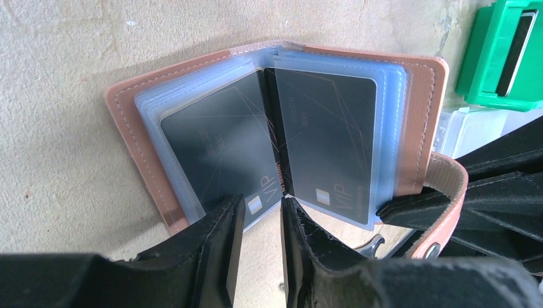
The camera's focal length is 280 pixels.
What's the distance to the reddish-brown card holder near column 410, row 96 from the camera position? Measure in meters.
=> Depth: 0.11 m.
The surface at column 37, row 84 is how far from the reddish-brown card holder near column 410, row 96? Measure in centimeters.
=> I'd say 14 cm.
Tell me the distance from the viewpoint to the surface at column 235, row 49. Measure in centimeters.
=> That's 14 cm.
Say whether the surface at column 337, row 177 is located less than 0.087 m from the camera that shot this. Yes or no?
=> No
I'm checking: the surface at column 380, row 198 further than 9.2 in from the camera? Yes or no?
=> No
